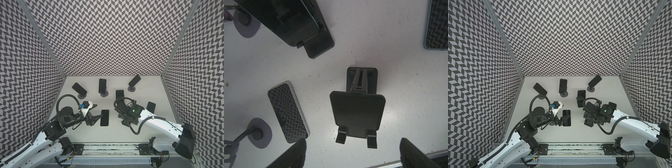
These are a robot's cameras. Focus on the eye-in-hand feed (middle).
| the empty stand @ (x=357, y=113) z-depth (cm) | 12.6 |
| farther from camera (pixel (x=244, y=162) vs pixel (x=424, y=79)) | pixel (x=244, y=162) |
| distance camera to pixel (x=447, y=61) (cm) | 16.0 |
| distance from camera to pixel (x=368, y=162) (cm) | 22.3 |
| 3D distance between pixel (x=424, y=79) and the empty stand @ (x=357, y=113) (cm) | 17.5 |
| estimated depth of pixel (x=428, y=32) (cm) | 16.3 |
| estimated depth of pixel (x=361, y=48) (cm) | 21.5 |
